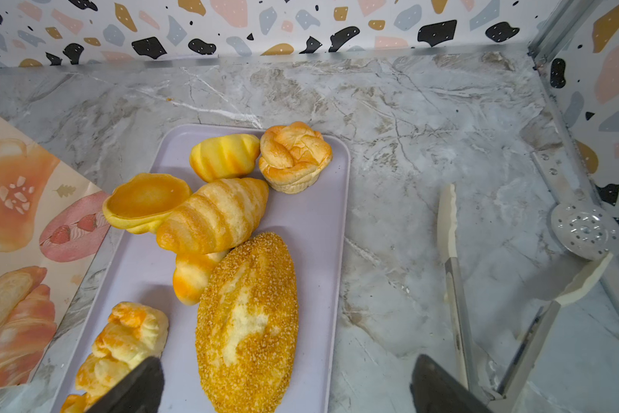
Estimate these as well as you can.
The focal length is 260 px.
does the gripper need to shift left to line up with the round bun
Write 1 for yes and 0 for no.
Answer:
1
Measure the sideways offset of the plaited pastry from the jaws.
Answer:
left by 14.8 centimeters
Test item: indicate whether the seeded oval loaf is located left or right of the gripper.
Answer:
left
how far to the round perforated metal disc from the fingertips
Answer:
about 37.9 centimeters
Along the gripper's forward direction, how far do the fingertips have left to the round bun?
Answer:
about 20.9 centimeters
